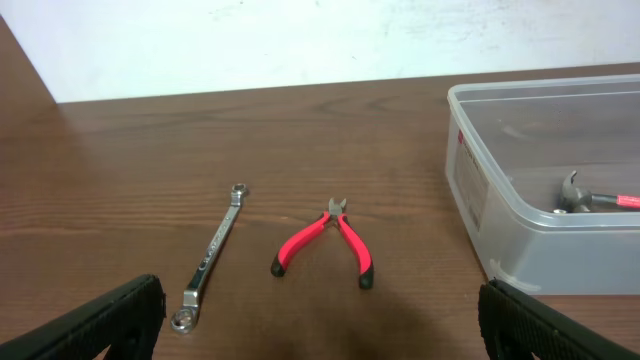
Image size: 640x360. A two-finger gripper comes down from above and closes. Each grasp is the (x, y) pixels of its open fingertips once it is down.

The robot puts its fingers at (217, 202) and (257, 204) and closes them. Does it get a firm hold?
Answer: No

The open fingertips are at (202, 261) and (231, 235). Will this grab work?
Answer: No

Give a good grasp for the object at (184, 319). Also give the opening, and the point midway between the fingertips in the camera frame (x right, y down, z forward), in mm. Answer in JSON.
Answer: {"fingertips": [[201, 247], [233, 248]], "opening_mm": 32, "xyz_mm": [-101, 65, 314]}

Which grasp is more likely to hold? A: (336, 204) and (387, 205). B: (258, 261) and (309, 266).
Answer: B

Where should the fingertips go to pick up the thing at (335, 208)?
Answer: [[330, 255], [390, 258]]

